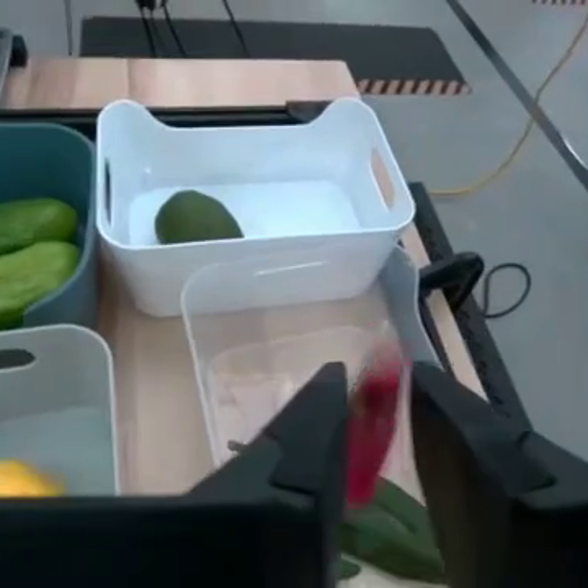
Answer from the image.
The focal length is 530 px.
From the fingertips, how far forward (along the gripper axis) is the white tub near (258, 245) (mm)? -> roughly 210 millimetres
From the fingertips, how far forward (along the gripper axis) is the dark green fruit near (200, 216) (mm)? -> roughly 256 millimetres
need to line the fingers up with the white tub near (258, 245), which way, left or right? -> left
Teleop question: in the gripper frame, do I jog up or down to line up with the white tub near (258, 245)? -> down
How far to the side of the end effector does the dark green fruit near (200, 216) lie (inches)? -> 3.8 inches left
